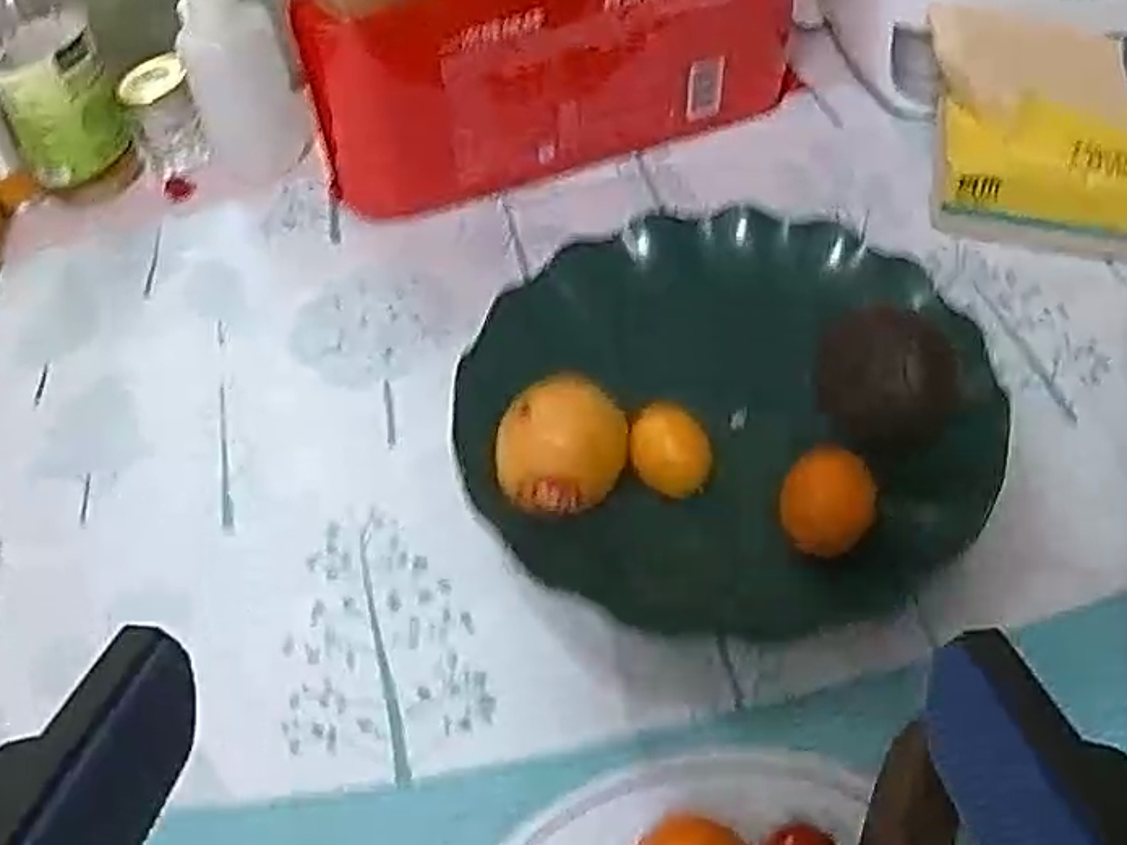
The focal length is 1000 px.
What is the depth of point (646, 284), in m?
0.488
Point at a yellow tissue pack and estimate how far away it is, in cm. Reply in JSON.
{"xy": [1045, 146], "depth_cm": 46.4}
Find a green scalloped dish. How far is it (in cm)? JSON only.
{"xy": [712, 315], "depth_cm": 47.6}
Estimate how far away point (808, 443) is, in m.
0.419
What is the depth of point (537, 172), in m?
0.563
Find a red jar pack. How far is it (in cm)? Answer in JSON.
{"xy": [649, 30], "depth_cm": 50.9}
